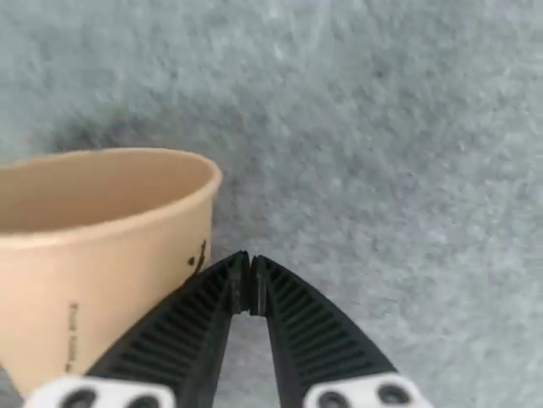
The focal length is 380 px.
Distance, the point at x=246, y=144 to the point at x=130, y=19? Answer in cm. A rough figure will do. 6 cm
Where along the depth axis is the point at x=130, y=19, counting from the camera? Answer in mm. 134 mm
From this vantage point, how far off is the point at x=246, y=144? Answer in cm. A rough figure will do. 15 cm
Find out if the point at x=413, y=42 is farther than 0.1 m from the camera yes
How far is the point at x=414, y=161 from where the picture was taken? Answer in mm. 175 mm
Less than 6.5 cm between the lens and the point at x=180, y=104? no
